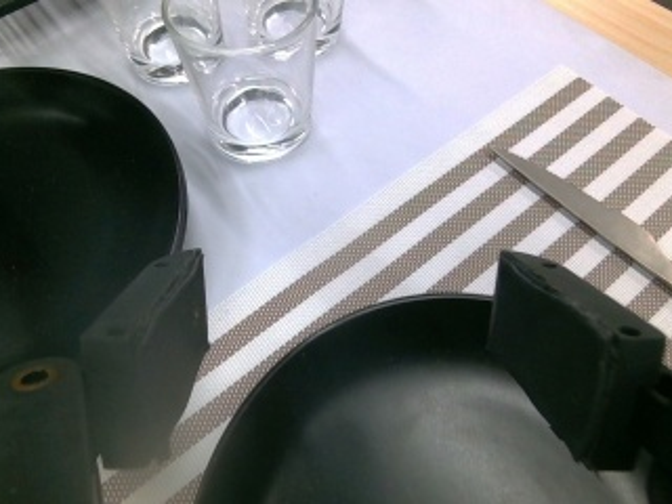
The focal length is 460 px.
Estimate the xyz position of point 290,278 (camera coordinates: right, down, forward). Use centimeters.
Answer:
(-2.4, 1.4, 23.5)

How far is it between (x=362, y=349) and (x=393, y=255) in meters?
0.062

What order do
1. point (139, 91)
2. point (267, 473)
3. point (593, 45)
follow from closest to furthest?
point (267, 473)
point (139, 91)
point (593, 45)

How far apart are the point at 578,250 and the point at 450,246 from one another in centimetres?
6.7

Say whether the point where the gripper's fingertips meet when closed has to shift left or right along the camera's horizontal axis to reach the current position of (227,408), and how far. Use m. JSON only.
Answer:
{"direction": "left", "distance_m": 0.052}

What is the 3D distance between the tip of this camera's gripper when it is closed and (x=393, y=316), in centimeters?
9.5

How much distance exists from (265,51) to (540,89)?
195 mm

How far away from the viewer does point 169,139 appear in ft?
0.754

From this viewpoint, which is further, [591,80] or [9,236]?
[591,80]

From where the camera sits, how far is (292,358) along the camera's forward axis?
0.619 ft

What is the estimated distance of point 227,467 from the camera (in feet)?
0.563

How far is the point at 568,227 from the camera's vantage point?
254mm

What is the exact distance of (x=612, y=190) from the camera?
0.266 m

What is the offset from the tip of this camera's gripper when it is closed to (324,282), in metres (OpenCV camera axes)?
(-0.009, 0.009, 0.122)

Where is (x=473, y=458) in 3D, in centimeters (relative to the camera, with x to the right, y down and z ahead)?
(5.7, 8.6, 19.3)

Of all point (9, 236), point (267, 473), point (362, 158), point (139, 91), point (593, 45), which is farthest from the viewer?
point (593, 45)

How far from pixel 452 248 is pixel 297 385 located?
0.366 feet

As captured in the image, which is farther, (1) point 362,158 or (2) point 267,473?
(1) point 362,158

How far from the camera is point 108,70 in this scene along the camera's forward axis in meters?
0.302

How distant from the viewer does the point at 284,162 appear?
270 mm

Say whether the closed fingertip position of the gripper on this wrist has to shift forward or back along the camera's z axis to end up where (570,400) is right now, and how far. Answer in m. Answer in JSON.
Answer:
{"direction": "back", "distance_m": 0.034}

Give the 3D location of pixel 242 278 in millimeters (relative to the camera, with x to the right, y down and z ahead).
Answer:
(-49, 14, 234)

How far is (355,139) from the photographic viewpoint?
27.9 centimetres

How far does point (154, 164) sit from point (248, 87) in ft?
0.209

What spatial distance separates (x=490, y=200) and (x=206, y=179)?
0.532 feet

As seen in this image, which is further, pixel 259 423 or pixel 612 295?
pixel 612 295

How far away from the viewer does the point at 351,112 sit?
11.38 inches
